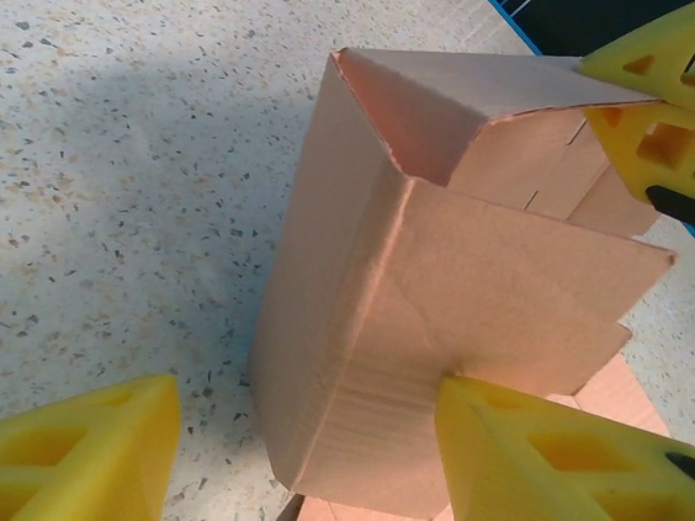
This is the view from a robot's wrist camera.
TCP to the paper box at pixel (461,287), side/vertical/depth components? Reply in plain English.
That's 0.03 meters right, 0.03 meters up and 0.00 meters back.
